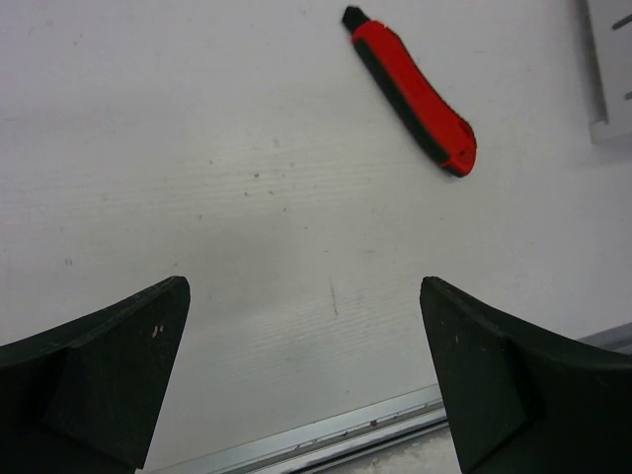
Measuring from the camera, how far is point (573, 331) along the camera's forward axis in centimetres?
35.7

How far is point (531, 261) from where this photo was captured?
1.133 feet

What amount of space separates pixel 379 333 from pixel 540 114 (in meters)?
0.255

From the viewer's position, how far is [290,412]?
278 millimetres

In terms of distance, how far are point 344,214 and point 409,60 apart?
0.130 m

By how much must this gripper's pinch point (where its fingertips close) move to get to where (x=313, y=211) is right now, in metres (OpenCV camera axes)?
(0.002, -0.039, 0.139)

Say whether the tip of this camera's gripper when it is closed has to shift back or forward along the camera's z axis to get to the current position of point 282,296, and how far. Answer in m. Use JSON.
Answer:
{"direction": "forward", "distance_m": 0.130}

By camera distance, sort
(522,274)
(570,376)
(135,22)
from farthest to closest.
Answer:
(522,274) > (135,22) > (570,376)

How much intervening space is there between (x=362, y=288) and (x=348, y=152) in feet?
0.347

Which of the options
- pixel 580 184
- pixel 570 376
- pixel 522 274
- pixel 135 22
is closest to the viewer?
pixel 570 376

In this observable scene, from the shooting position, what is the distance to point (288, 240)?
282 mm

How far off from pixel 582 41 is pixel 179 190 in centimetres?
40.6

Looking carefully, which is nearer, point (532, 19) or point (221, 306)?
point (221, 306)

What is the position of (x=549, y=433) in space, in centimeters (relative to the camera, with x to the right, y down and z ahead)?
(4.1, 3.4, 6.8)

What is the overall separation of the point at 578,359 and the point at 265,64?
27.8cm

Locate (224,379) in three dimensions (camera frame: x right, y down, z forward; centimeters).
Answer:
(-6.5, 9.5, 26.5)

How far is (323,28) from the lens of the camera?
0.297 metres

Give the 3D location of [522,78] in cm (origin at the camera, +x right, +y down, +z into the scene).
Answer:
(18.8, -15.1, 35.2)

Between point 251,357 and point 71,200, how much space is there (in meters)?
0.156

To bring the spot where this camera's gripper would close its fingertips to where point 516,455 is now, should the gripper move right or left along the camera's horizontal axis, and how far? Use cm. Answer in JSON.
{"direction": "right", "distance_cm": 4.7}

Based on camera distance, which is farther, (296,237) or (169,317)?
(296,237)

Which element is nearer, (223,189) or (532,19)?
(223,189)

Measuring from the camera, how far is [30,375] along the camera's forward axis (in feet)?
0.226

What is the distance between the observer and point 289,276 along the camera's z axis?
0.281 metres

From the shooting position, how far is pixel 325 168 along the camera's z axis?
29.2 centimetres

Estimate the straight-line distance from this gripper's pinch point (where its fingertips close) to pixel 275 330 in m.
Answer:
0.138

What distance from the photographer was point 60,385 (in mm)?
77
